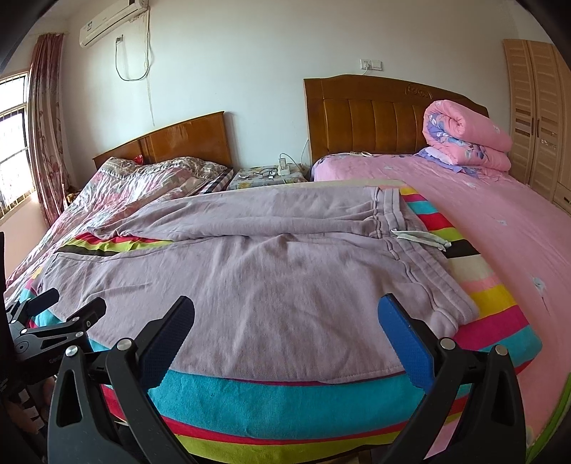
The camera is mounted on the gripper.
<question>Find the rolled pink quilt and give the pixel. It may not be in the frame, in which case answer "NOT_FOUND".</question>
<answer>(464, 142)</answer>
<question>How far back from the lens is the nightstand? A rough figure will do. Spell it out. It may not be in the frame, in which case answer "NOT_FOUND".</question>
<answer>one hundred forty-three centimetres</answer>
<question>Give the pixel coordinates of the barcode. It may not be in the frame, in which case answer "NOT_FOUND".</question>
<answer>NOT_FOUND</answer>
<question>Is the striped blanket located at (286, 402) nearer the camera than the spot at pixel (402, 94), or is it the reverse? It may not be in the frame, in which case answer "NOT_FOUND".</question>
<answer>the striped blanket located at (286, 402)</answer>
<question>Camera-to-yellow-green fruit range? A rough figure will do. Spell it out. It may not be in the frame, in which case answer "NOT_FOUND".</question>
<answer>NOT_FOUND</answer>
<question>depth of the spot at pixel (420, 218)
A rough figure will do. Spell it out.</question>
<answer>forty-one centimetres</answer>
